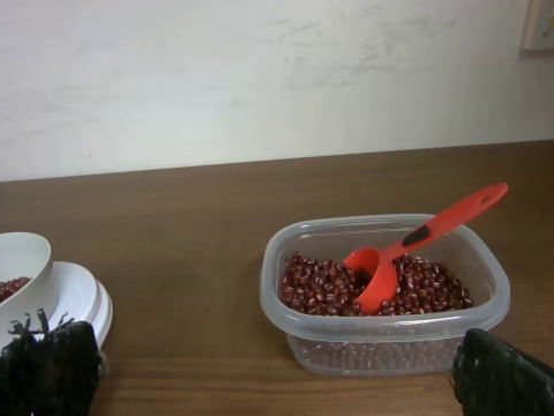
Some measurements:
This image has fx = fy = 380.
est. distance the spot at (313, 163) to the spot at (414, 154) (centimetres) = 15.9
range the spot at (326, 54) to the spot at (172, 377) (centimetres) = 45.5
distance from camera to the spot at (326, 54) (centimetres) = 53.6
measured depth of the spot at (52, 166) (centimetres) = 65.4
